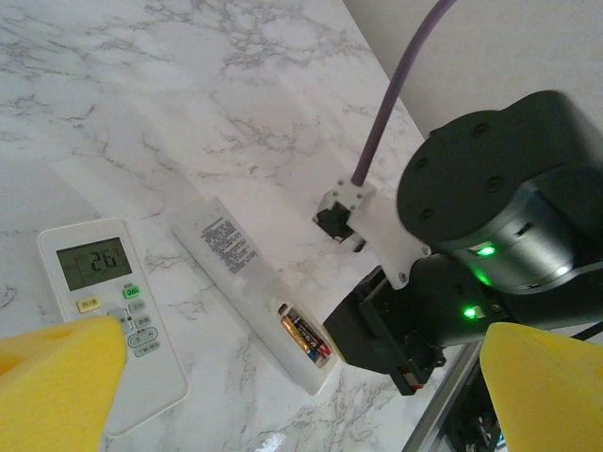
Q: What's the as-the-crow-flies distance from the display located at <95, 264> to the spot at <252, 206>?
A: 153 mm
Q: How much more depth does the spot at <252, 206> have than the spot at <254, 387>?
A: 70 mm
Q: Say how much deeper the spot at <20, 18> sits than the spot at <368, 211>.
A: 55 mm
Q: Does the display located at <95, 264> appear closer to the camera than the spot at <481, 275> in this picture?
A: Nope
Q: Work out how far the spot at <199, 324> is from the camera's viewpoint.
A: 277 mm
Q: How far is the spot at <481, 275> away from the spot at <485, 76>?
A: 613 mm
